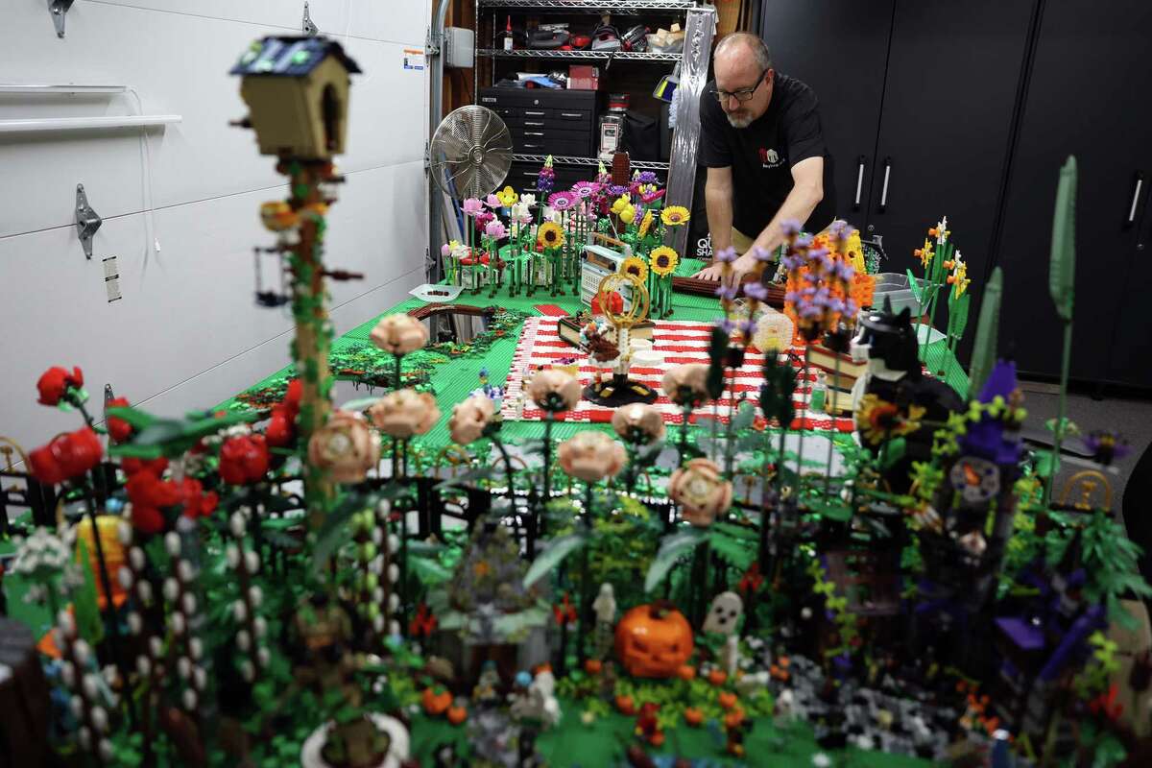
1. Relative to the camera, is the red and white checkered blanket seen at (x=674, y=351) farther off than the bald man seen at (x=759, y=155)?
No
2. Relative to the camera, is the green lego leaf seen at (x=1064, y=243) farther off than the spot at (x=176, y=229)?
No
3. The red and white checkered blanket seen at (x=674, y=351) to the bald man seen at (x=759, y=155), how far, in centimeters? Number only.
96.7
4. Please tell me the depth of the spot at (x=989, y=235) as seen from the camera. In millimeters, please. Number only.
4386
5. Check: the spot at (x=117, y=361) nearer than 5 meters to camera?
Yes
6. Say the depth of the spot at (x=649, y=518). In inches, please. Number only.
61.2
